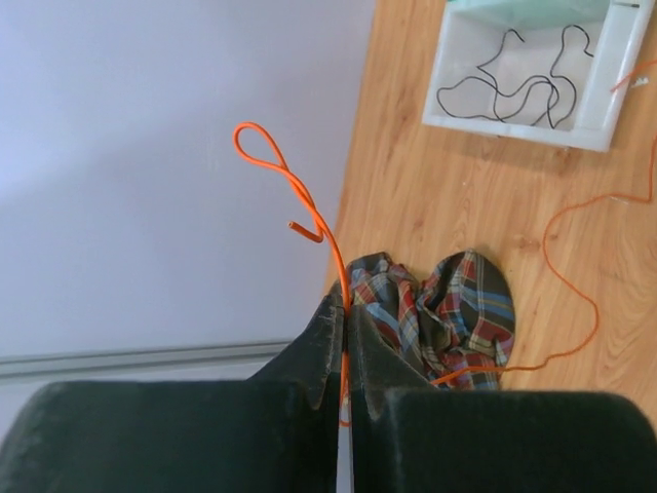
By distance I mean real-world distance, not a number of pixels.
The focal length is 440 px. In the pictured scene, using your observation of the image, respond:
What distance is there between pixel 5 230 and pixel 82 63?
0.817ft

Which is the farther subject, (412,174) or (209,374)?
(209,374)

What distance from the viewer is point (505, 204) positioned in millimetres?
460

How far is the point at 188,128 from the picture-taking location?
2.201 ft

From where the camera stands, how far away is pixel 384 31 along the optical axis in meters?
0.69

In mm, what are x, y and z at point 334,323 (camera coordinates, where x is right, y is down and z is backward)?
(2, 20, -116)

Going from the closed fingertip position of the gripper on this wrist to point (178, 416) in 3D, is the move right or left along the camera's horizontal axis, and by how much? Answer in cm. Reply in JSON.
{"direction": "left", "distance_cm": 1.7}

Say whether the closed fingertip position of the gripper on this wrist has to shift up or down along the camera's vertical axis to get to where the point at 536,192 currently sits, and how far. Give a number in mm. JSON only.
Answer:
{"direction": "up", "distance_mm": 73}

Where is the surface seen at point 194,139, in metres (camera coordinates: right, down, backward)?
(-0.201, -0.162, -0.679)

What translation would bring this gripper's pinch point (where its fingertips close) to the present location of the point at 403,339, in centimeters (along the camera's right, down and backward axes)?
(8.0, 8.5, -35.0)

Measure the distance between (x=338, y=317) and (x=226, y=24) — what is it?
0.64 meters

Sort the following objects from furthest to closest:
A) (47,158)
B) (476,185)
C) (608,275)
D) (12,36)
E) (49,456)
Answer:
(47,158)
(12,36)
(476,185)
(608,275)
(49,456)

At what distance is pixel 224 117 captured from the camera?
0.69 m

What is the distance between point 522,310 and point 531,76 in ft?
0.77

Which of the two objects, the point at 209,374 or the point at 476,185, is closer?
the point at 476,185

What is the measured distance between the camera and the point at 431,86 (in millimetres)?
453

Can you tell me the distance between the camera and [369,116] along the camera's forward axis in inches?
28.46

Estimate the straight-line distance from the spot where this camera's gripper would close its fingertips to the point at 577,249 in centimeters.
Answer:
32.1

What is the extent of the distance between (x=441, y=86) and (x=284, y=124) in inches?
13.27

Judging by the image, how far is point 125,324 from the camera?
0.73 m

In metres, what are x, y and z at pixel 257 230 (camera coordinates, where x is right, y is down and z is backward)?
(-0.121, -0.027, -0.766)

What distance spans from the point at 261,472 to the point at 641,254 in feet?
1.29

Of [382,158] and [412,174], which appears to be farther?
[382,158]

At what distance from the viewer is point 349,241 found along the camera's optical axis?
0.77m

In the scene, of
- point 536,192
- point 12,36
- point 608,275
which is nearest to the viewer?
point 608,275

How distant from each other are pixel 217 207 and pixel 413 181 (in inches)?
12.62

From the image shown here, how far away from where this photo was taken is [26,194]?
2.013 feet
